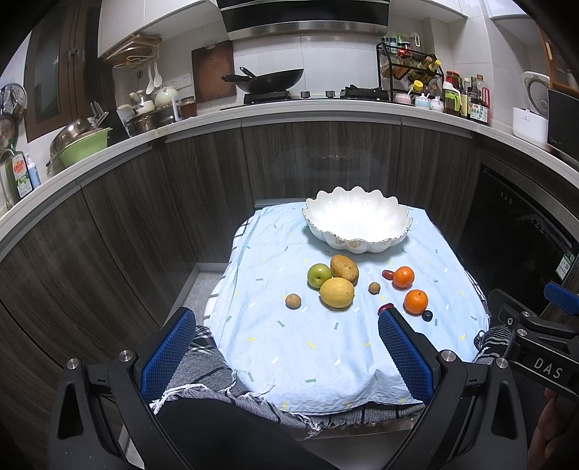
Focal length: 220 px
(1) Which is the far one, the white scalloped bowl or the yellow lemon at (336, 291)?
Options: the yellow lemon | the white scalloped bowl
Solution: the white scalloped bowl
(2) narrower than 130 mm, the yellow lemon at (336, 291)?
Options: Yes | No
Solution: Yes
(3) Can you tell me whether the wok or the light blue cloth is closer to the camera?
Options: the light blue cloth | the wok
Solution: the light blue cloth
